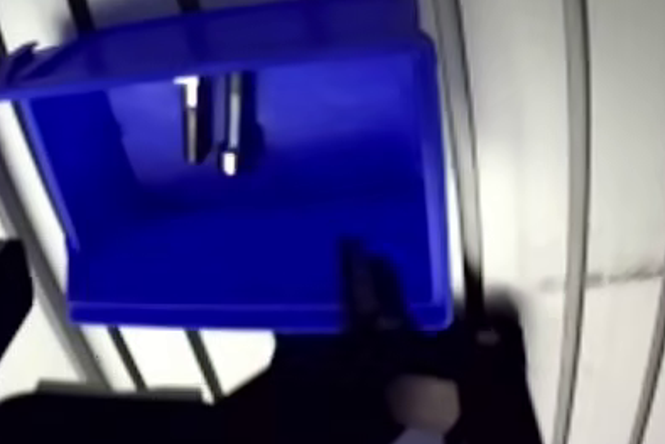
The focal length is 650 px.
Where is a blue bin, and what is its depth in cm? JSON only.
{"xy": [205, 247], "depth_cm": 26.8}
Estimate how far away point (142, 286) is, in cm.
25.3
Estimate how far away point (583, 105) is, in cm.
24.9
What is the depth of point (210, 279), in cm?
25.0
